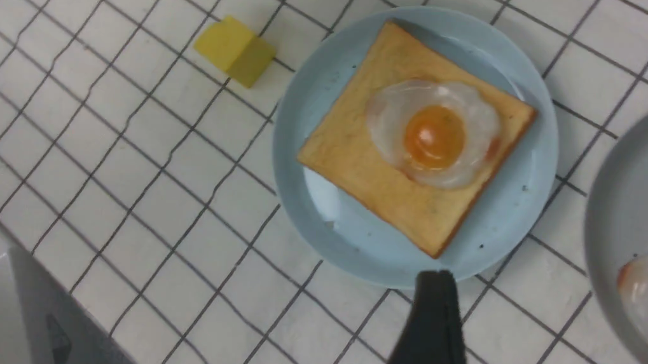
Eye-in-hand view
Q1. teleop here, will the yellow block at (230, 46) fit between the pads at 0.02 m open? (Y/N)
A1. N.

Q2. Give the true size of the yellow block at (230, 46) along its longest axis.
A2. 0.048 m.

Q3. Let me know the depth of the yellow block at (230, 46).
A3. 0.401 m.

